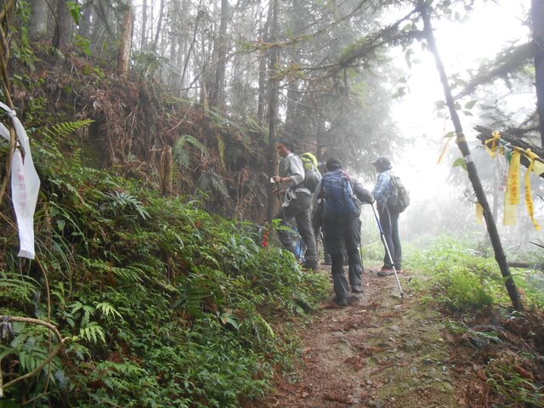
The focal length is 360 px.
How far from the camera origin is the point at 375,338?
4746mm

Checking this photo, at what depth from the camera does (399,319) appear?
5.16 metres

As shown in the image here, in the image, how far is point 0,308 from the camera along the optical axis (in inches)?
99.0

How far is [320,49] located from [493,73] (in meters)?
6.02

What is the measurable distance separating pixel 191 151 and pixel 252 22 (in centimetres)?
593

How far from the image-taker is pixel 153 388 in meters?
2.72

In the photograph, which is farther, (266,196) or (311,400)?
(266,196)

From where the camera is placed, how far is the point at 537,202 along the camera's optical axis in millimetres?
26484

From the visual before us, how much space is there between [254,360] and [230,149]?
6.14 metres

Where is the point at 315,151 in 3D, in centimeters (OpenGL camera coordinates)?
(141, 168, -1171)

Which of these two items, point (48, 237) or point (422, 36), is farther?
point (422, 36)

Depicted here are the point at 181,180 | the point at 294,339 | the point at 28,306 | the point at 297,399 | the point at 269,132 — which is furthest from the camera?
the point at 269,132

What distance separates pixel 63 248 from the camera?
3.40 meters

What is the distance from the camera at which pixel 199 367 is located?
124 inches

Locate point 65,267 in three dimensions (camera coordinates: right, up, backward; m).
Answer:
(-1.84, -0.56, -3.24)

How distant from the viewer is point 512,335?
4141mm

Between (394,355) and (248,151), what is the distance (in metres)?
6.32

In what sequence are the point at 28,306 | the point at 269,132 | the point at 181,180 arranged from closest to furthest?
1. the point at 28,306
2. the point at 181,180
3. the point at 269,132

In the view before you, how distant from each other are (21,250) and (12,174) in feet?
1.43

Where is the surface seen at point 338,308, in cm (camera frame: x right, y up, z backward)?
(107, -166, -583)

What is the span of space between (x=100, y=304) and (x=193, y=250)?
5.49 ft

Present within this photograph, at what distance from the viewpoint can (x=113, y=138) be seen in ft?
21.5

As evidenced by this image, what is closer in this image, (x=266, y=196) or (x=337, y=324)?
(x=337, y=324)
